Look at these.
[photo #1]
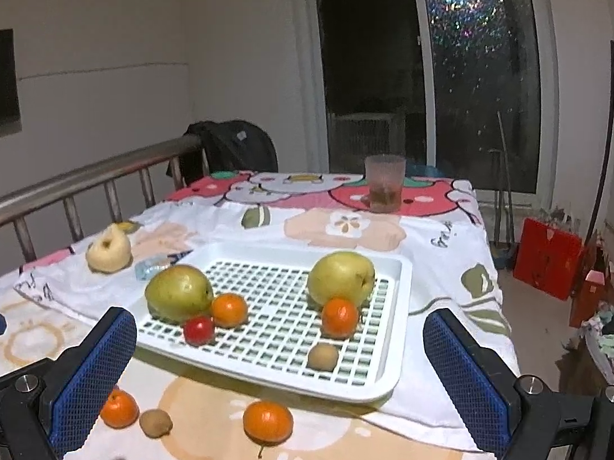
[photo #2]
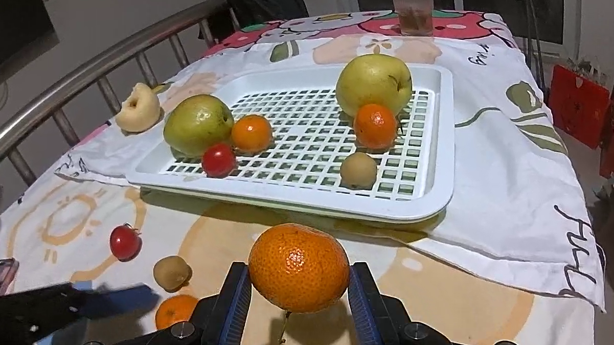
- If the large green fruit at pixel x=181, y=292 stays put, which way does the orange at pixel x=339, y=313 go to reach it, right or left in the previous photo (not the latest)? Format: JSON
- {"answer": "left"}
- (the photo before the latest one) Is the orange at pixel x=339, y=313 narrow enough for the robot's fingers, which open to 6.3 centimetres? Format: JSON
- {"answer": true}
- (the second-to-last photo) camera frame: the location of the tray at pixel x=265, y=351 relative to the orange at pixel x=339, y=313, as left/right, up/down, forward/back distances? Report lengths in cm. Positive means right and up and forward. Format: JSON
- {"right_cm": -7.4, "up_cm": -4.0, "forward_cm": 0.1}
